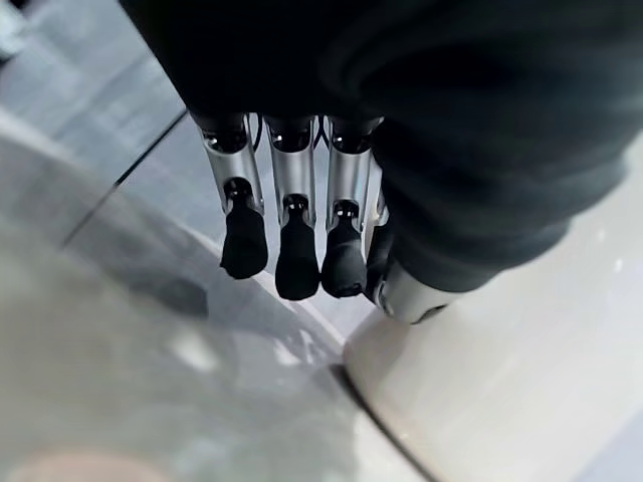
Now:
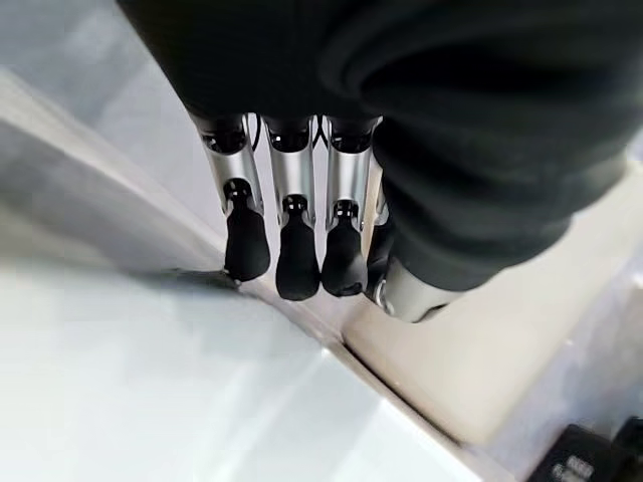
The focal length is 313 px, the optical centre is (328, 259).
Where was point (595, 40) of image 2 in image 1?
on the gripper
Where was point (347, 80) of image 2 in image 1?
on the gripper
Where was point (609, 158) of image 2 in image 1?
on the gripper
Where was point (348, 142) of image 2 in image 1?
on the gripper
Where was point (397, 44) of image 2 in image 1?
on the gripper
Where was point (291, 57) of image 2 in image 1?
on the gripper
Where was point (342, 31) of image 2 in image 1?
on the gripper
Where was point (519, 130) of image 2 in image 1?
on the gripper
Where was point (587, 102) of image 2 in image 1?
on the gripper
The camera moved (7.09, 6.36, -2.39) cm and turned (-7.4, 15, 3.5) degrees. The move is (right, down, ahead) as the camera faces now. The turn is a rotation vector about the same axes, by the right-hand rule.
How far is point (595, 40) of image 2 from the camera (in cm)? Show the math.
Same point in image 1: it moves with the camera, so can't triangulate
Depth ≈ 3.8 cm
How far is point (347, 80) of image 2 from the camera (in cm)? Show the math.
Same point in image 1: it moves with the camera, so can't triangulate
Depth ≈ 6.2 cm
